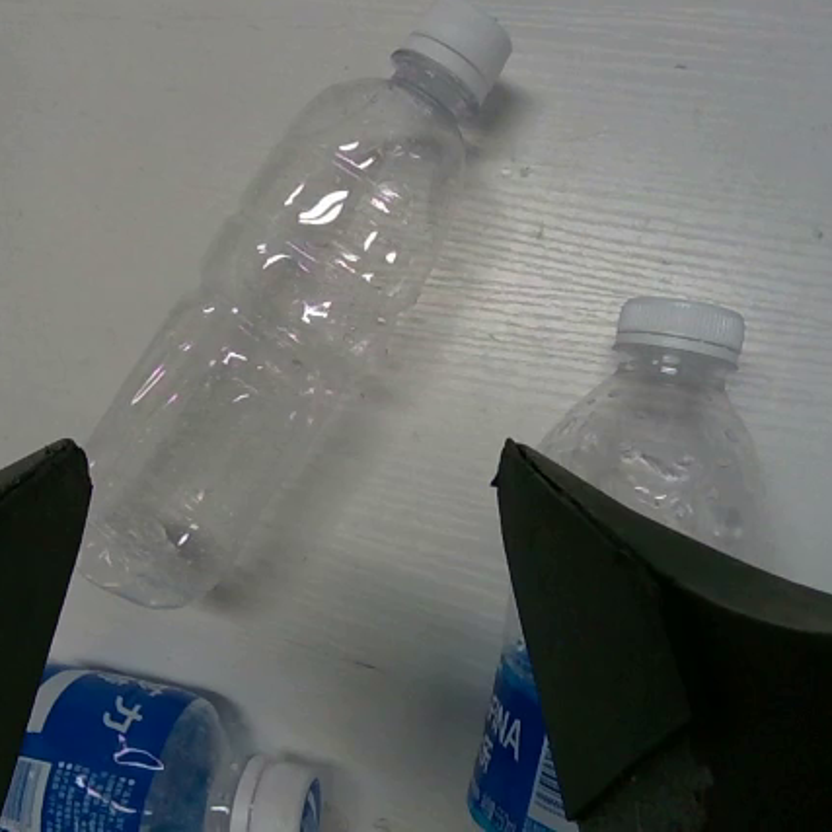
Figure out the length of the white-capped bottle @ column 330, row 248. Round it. ~21 centimeters.
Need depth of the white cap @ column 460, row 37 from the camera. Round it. ~23 centimeters.
